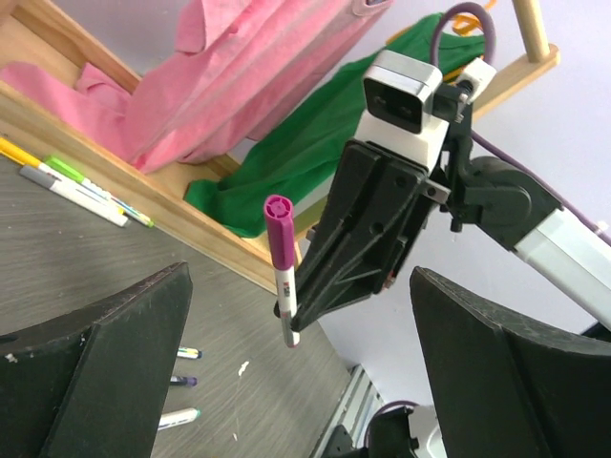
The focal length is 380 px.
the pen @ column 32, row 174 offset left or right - 28 cm to the left
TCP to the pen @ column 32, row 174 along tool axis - 21 cm
